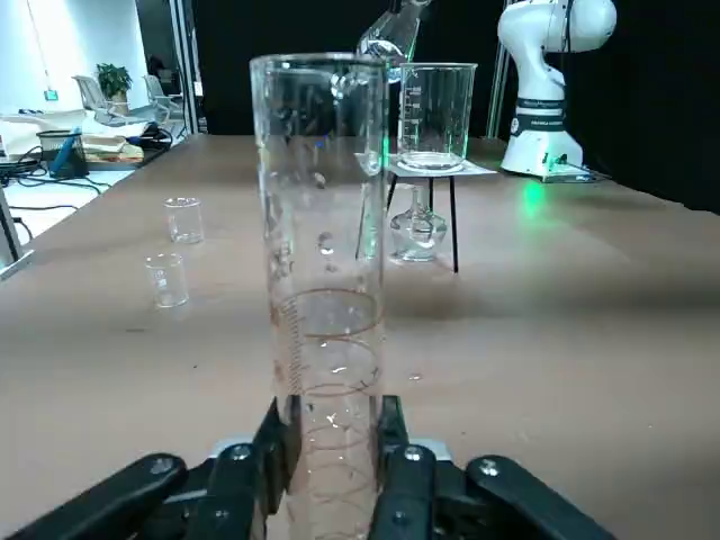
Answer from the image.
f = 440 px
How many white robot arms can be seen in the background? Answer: Just one.
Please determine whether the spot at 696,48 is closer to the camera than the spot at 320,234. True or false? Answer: false
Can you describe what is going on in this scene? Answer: A black gripper holds a tall clear glass cylinder above a brown tabletop. Other pieces of clear glassware stand further back, some of them on or under a small stand with black legs. A white robot arm is at the back right against a dark backdrop, and an office area with chairs and a plant is visible at the back left.
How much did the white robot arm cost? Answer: The photo gives no way to tell what the robot arm cost.
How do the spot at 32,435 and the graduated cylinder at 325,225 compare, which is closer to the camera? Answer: graduated cylinder at 325,225
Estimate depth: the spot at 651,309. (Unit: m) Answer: 0.492
